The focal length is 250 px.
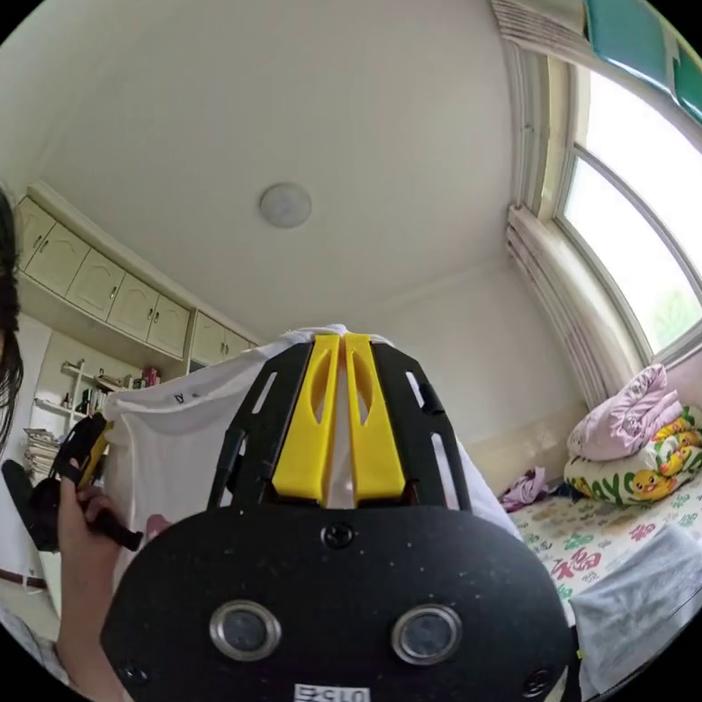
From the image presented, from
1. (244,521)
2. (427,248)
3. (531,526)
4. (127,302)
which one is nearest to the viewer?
(244,521)

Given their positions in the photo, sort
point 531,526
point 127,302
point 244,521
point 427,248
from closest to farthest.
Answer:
point 244,521
point 531,526
point 127,302
point 427,248

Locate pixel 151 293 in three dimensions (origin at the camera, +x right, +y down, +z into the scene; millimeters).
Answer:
(-2204, -611, 2221)

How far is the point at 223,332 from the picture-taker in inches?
120.70

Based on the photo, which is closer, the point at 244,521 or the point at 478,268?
the point at 244,521

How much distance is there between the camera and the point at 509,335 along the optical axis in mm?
2779

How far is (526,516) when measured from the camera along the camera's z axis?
4.969 feet

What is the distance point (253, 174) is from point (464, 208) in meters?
2.17

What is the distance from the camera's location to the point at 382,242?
8.571ft

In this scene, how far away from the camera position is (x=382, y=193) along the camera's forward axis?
2.09 meters

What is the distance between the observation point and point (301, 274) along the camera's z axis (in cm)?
279.0

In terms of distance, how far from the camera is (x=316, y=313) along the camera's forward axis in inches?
137.40

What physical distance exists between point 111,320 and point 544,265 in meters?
4.50

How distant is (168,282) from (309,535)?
3.20 metres

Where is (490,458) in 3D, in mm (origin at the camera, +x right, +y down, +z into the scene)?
(1505, 1158, 2361)

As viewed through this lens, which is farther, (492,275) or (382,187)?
(492,275)

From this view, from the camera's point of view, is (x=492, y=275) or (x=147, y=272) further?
(x=492, y=275)

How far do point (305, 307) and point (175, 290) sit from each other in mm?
1668

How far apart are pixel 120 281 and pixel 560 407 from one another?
16.196 feet

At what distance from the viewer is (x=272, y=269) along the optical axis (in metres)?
2.65

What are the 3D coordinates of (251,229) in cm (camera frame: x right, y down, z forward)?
(-95.3, -116.9, 214.3)

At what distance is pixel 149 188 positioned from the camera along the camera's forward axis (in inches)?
57.14

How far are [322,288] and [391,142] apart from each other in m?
1.85
